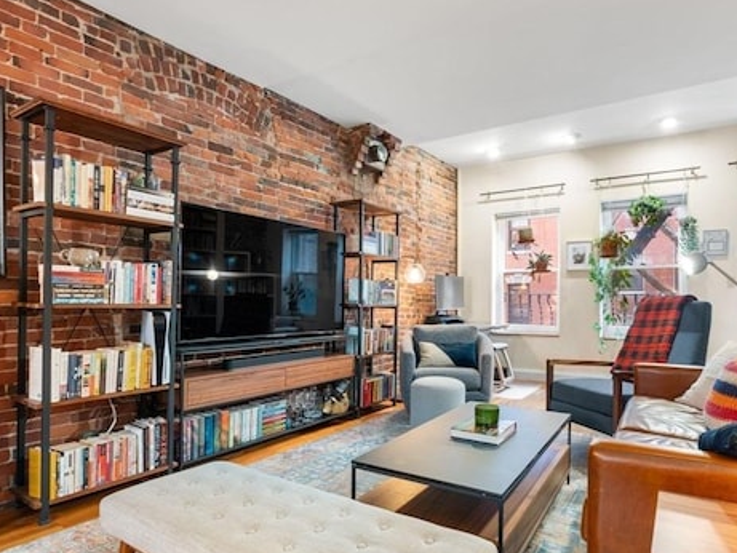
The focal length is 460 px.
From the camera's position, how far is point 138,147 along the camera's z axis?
9.44 feet

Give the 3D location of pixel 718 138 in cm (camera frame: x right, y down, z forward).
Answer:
(365, -144, 443)

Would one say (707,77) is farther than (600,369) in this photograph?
No

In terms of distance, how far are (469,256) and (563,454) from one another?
390 centimetres

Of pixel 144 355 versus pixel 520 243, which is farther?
pixel 520 243

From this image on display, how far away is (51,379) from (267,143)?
2187 mm

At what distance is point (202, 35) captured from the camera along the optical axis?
2.98 metres

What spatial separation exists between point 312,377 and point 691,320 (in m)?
2.75

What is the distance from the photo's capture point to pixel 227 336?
3.16 metres

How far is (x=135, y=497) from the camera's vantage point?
4.81 feet

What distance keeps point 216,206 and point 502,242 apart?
384 cm

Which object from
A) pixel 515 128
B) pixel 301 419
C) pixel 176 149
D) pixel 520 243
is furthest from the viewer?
pixel 520 243

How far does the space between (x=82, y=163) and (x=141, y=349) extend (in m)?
0.97

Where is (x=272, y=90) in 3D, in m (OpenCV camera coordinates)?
(-0.72, -1.44, 3.71)

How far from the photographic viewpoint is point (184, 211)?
2974 millimetres

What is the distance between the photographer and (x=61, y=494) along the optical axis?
90.9 inches

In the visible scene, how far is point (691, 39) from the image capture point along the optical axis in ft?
8.73

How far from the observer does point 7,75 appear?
2.46 meters

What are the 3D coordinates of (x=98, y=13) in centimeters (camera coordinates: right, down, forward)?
(-148, -146, 279)

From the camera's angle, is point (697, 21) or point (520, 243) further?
point (520, 243)

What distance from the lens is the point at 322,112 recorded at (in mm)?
4091

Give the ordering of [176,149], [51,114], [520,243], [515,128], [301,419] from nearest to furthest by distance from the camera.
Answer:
[51,114] → [176,149] → [301,419] → [515,128] → [520,243]

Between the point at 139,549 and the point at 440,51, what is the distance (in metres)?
2.97
